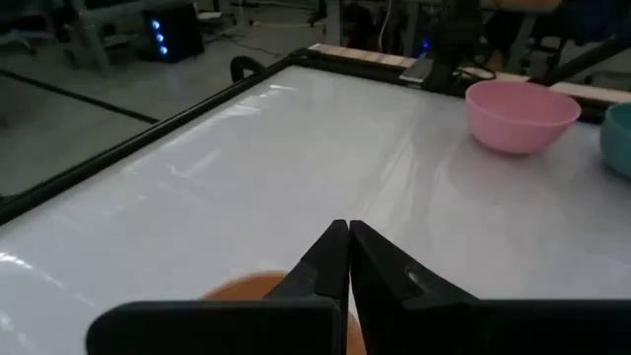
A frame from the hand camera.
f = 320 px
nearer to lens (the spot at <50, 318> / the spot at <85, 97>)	spot at <50, 318>
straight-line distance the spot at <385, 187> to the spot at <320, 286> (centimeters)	38.9
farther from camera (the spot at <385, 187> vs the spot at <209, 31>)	spot at <209, 31>
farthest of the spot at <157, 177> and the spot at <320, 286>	spot at <157, 177>
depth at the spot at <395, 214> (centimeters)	40.1
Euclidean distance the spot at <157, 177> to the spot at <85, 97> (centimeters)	268.4
